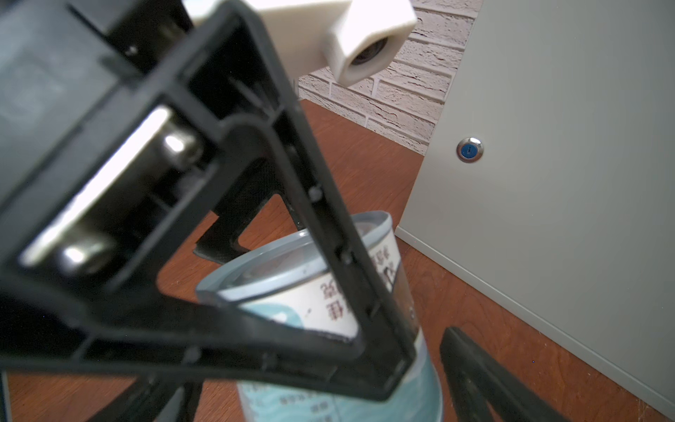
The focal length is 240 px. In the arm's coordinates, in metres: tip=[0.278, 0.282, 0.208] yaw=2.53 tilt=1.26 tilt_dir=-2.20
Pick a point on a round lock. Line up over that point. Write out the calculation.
Round lock: at (469, 147)
Spot straight below the gripper: (320, 341)
Error right in the picture ≈ 0.161 m
Error up in the picture ≈ 0.187 m
Picture right, in the arm's axes = (cos(yaw), sin(yaw)) = (cos(2.53), sin(2.53)) = (-0.819, 0.574)
Picture up, in the arm's axes = (-sin(yaw), cos(yaw)) = (-0.574, -0.819)
Move = error right * picture right + error up * picture up = 0.161 * (-0.819, 0.574) + 0.187 * (-0.574, -0.819) = (-0.239, -0.061) m
Target = tip + move = (0.278, 0.282) + (-0.239, -0.061) = (0.039, 0.221) m
Length of the move = sqrt((-0.239)^2 + (-0.061)^2) = 0.247 m
Lined up to begin with (within 0.02 m)? 0.247 >= 0.02, so no
